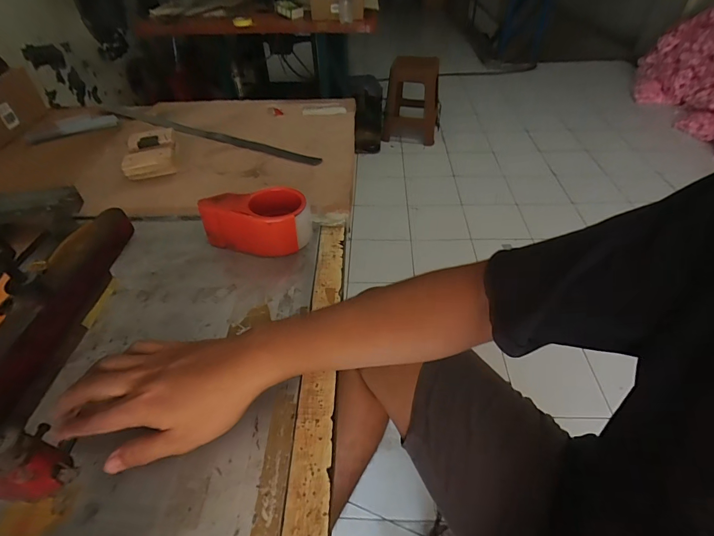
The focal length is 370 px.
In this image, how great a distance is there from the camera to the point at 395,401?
55.4 centimetres

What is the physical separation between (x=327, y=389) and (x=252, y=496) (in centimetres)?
10.7

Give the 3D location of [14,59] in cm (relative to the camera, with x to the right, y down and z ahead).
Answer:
(-182.8, -111.6, 199.5)

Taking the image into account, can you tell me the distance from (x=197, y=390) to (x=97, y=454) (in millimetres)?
123

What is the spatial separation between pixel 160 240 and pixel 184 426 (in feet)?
1.09

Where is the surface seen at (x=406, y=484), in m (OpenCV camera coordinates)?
(0.150, 0.654, 1.128)

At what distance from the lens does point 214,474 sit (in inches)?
12.15

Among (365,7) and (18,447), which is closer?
(18,447)

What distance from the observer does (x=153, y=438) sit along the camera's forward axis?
292 mm

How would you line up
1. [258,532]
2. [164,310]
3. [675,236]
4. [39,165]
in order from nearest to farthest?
[675,236] < [258,532] < [164,310] < [39,165]

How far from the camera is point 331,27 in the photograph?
75.41 inches

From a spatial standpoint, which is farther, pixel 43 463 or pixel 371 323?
pixel 371 323

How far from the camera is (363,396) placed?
594mm

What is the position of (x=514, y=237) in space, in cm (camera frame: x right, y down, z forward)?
(76.5, -15.0, 181.1)

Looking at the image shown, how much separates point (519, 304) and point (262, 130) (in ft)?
2.10

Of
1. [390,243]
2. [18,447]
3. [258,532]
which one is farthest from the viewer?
[390,243]

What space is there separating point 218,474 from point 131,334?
0.652 feet

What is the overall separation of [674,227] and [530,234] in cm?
170.6

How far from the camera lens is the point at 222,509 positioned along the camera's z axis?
0.29m

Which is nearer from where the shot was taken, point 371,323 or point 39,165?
point 371,323

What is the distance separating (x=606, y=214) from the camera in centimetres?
183.1

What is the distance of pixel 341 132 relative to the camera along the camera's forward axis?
76.5 cm

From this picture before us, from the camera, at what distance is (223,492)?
0.981 ft
